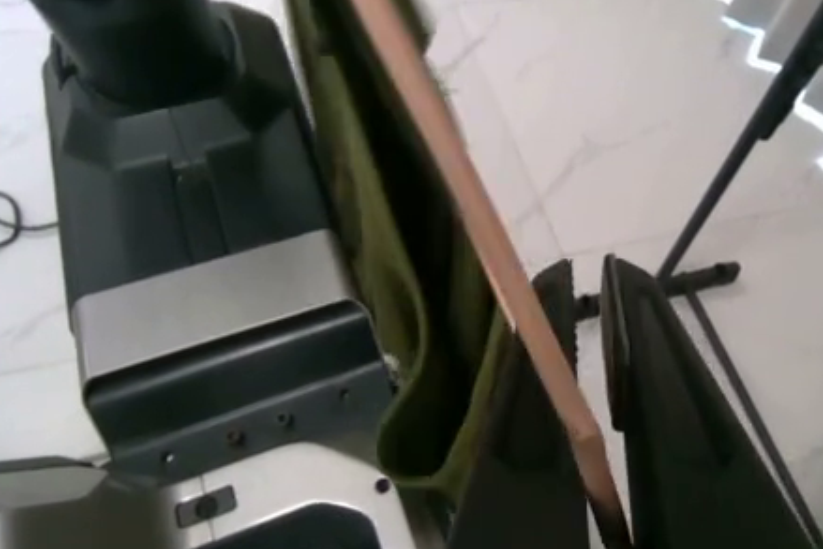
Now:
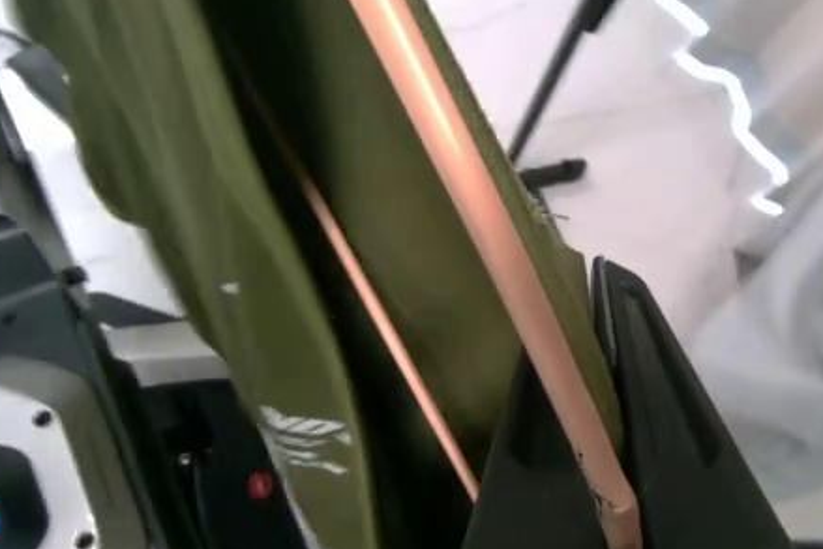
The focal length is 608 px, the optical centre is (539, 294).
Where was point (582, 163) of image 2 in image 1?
[735, 267]
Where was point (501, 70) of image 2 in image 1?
[648, 181]
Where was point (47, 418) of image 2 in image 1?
[386, 487]
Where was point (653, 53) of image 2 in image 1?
[795, 159]
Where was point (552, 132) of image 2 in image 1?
[709, 236]
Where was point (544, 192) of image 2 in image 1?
[699, 295]
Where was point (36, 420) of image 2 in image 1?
[377, 487]
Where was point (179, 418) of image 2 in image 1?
hidden
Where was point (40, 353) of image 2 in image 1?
[369, 425]
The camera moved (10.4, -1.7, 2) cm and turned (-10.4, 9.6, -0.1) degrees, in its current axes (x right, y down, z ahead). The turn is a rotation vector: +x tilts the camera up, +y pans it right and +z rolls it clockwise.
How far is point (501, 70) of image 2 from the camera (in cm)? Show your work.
In image 1: (648, 181)
Lens distortion: small
With the camera's turn undone = (648, 181) rotated by (10.4, -9.6, 0.1) degrees = (548, 64)
Disparity in x = 548 - 501 = 47 px
Pixels from centre = 548 - 539 = 9 px
Depth = (focal length × move right - pixels from centre × move ahead) / disparity = (608 × 10.4 - 9 × 2) / 47 = (6323.2 - 18) / 47 = 6305.2 / 47 = 134.2 cm
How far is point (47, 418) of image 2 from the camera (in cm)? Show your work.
In image 1: (386, 487)
Lens distortion: too large to triangulate
Estimated depth ≈ 28.6 cm
